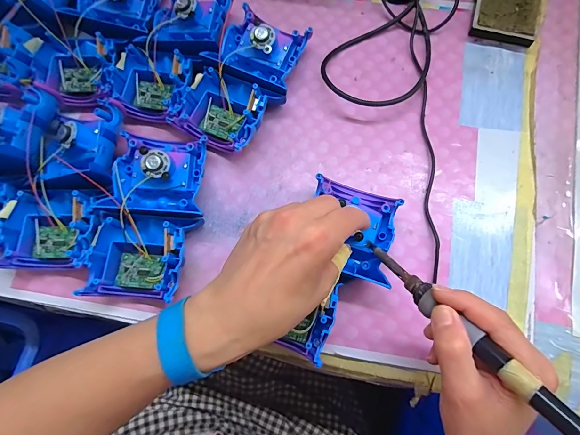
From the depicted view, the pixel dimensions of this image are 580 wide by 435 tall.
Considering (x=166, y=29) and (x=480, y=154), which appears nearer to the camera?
(x=480, y=154)

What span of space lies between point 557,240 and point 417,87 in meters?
0.206

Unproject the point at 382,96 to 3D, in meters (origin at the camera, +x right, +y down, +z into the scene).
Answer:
(0.102, -0.134, 0.376)

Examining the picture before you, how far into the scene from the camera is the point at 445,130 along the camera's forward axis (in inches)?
13.97

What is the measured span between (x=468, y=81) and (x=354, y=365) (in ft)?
1.045

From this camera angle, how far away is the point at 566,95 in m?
0.350

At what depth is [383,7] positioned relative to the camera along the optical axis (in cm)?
39.9

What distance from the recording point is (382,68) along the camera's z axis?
384 millimetres

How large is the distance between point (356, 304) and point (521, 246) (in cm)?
16.6

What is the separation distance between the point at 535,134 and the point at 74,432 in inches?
18.16

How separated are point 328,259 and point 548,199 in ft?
0.838

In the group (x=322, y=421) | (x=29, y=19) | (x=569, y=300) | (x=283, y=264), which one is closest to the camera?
(x=283, y=264)

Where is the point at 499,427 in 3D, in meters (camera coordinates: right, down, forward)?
(0.126, 0.127, 0.199)

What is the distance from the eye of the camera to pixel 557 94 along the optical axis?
352 millimetres

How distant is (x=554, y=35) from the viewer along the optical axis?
37.4 cm

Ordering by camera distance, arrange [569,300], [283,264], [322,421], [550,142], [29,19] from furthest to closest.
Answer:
1. [322,421]
2. [29,19]
3. [550,142]
4. [569,300]
5. [283,264]

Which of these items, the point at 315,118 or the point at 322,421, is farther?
the point at 322,421

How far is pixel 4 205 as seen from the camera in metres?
0.346

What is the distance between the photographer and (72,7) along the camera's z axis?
1.335ft

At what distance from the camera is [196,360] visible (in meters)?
0.218

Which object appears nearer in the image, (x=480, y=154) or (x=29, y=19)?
(x=480, y=154)

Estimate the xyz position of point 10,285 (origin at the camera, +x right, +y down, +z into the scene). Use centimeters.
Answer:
(-26.9, 6.6, 36.5)

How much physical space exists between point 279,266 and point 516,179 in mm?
268
